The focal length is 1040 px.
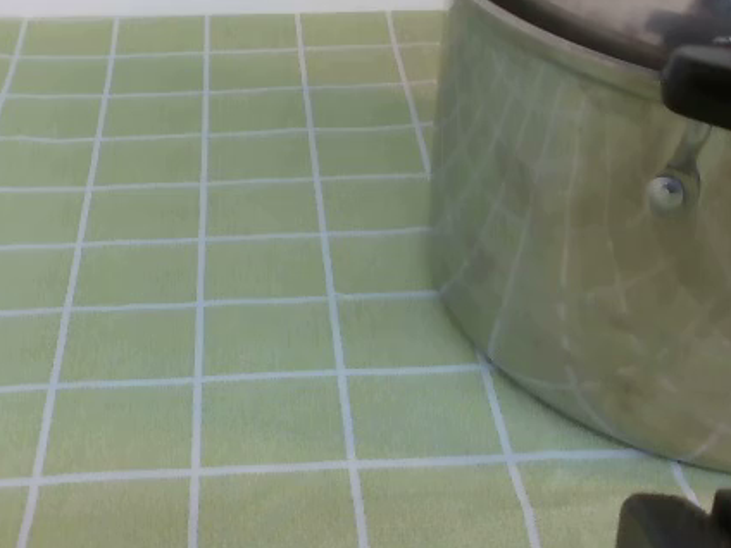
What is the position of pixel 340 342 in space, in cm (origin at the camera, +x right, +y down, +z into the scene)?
(-0.9, 2.4, 37.2)

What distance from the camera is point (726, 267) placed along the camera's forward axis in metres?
0.276

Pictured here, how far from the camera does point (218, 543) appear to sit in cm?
30.0

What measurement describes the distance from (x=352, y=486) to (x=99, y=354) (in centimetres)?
10.8

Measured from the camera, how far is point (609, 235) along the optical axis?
29.3 centimetres

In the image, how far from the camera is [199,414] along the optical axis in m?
0.341

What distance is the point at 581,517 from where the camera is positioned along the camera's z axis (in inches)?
12.30

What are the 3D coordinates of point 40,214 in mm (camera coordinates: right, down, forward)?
(-136, -25, 431)

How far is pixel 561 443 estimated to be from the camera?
1.100 ft

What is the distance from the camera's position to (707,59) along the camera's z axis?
0.787 feet

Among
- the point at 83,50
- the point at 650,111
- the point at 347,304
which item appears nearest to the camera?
the point at 650,111

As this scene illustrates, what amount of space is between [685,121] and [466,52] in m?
0.081

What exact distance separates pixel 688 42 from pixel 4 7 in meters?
0.430

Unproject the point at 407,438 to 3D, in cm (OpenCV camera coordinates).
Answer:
(1.4, 5.3, 33.5)

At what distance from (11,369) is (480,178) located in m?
0.173

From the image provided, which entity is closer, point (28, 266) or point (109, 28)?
point (28, 266)

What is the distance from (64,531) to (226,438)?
0.059 m

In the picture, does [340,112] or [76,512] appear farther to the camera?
[340,112]

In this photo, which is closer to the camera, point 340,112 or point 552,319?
point 552,319

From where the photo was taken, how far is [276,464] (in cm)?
32.4

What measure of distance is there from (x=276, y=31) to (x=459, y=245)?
26.0 centimetres

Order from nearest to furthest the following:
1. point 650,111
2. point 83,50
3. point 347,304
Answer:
1. point 650,111
2. point 347,304
3. point 83,50

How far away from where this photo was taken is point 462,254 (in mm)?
356
